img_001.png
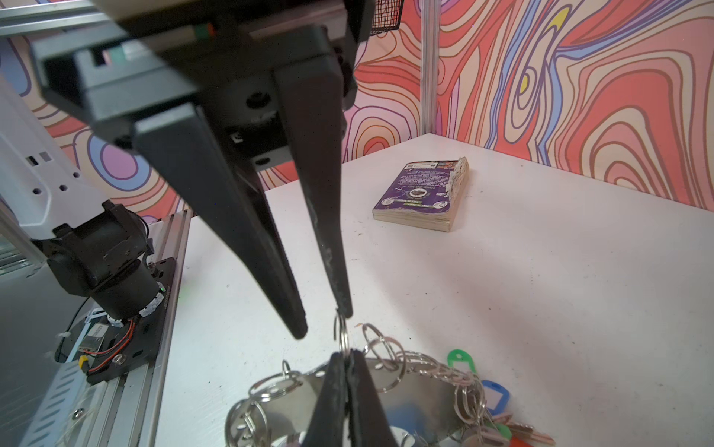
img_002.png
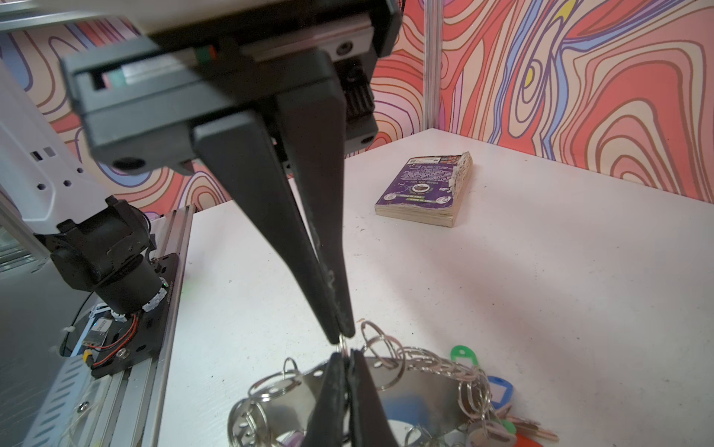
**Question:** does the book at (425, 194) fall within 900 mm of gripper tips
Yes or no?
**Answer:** yes

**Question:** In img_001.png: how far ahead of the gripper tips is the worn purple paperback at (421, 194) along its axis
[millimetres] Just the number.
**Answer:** 353

